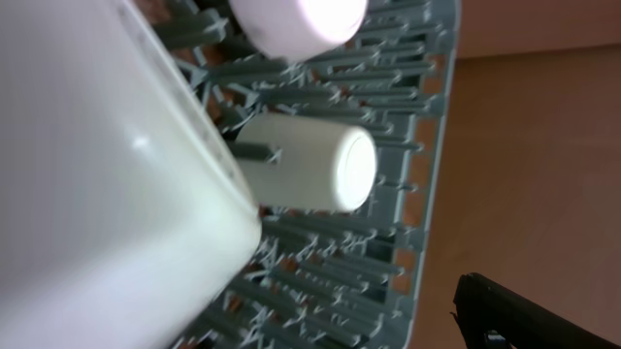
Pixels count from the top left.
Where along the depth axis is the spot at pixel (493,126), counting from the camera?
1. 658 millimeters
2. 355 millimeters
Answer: 1
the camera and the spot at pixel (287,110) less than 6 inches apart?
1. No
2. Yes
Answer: 1
